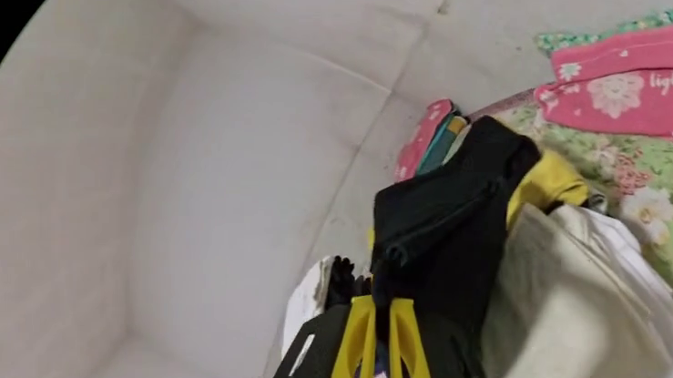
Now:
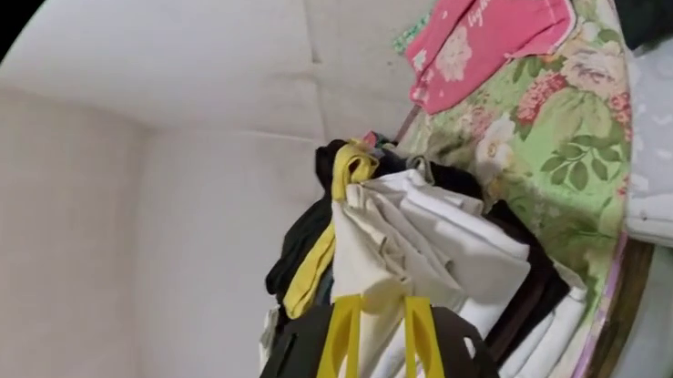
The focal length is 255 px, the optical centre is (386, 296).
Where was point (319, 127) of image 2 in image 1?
[393, 75]
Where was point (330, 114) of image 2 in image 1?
[414, 65]
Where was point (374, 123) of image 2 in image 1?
[456, 92]
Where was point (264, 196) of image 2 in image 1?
[309, 127]
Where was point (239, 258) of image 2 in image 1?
[264, 185]
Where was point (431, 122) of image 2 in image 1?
[544, 127]
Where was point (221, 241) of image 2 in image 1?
[249, 162]
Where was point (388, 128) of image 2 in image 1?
[468, 103]
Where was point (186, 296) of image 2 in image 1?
[194, 211]
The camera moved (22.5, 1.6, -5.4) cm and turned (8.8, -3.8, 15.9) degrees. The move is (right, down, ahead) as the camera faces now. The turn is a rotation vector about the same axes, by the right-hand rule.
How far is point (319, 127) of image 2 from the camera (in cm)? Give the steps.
Same point in image 1: (393, 75)
Lens distortion: too large to triangulate
Depth ≈ 139.4 cm
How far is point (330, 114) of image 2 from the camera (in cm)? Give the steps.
Same point in image 1: (414, 65)
Lens distortion: too large to triangulate
Depth ≈ 118.5 cm
